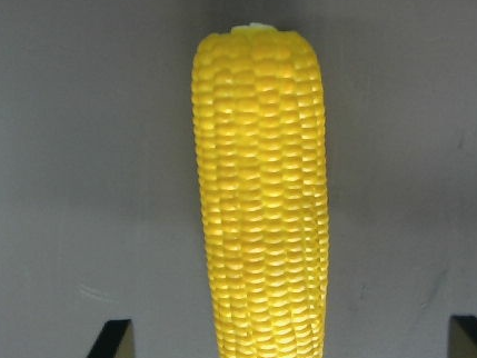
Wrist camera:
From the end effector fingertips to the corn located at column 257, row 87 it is 8.0 cm.
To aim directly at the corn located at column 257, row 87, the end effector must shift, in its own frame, up.
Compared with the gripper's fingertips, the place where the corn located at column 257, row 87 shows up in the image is higher.
